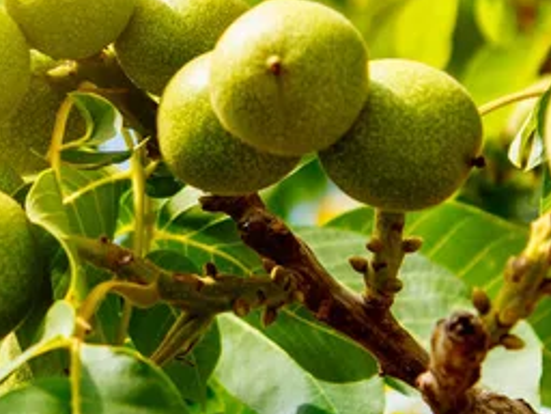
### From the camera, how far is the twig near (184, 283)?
52.4 centimeters

